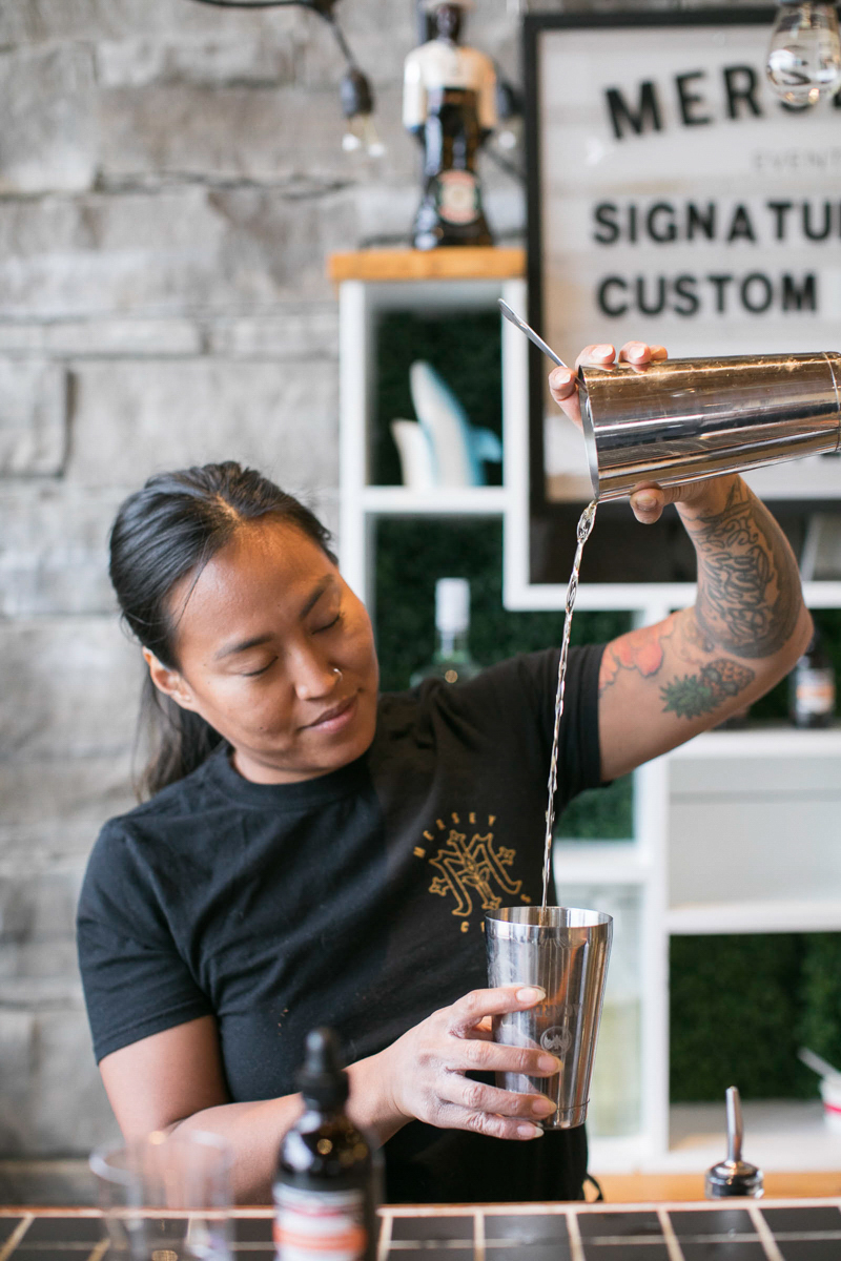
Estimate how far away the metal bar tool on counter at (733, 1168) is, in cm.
86.0
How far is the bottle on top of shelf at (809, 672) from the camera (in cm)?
183.1
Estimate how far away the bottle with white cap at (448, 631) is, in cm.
185.0
